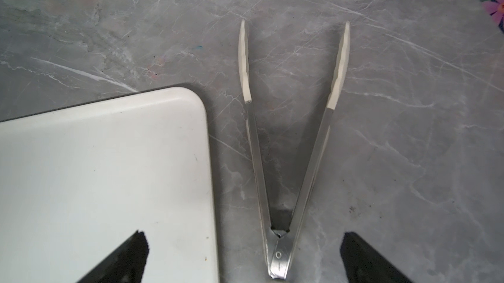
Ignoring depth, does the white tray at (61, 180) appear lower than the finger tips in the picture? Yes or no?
no
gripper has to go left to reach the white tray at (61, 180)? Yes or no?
yes
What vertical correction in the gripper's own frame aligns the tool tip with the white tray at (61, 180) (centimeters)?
5.6 cm down
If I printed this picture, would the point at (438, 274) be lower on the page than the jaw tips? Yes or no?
yes
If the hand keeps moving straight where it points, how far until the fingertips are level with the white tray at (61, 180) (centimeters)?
10.9 cm
